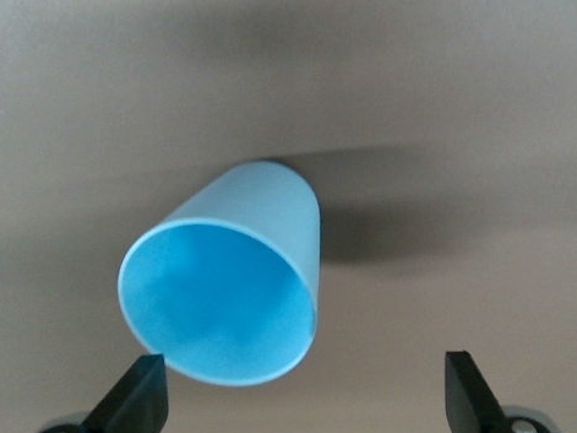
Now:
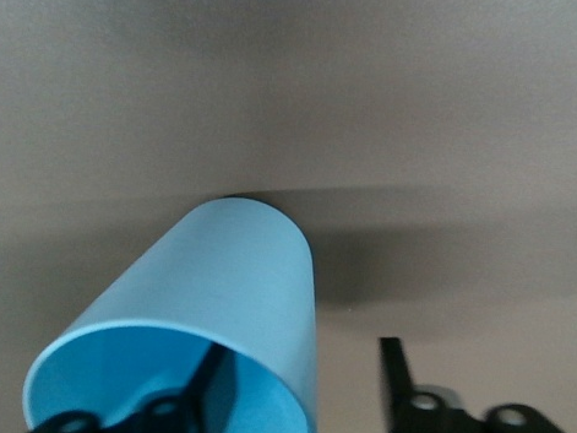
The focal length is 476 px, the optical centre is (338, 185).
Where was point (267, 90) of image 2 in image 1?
[280, 76]
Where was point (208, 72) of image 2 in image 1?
[236, 66]
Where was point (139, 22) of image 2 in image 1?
[184, 33]
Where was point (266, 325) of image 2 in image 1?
[285, 234]
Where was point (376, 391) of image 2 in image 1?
[386, 323]
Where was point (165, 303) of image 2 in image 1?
[215, 219]
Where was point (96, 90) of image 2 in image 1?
[154, 86]
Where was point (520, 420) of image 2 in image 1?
on the gripper
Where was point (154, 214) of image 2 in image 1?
[201, 180]
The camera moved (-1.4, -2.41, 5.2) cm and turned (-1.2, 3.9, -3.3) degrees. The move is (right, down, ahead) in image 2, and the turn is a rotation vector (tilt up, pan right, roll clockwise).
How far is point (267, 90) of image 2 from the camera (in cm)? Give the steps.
Match in image 1: (280, 76)
Lens distortion: small
Corrected for the turn = (280, 76) rotated by (1.2, -3.9, 3.3) degrees = (253, 60)
Disparity in y = 60 - 90 = -30 px
Pixels from centre = 60 - 185 = -125 px
Depth = (focal length · move down - pixels from centre · move ahead) / disparity = (476 · (-2.41) - (-125) · 5.2) / (-30) = (-1147.16 - (-650)) / (-30) = -497.16 / (-30) = 16.6 cm
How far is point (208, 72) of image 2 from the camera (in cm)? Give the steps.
Match in image 1: (236, 66)
Lens distortion: small
Corrected for the turn = (236, 66) rotated by (1.2, -3.9, 3.3) degrees = (208, 46)
Disparity in y = 46 - 72 = -26 px
Pixels from centre = 46 - 185 = -139 px
Depth = (focal length · move down - pixels from centre · move ahead) / disparity = (476 · (-2.41) - (-139) · 5.2) / (-26) = (-1147.16 - (-722.8)) / (-26) = -424.36 / (-26) = 16.3 cm
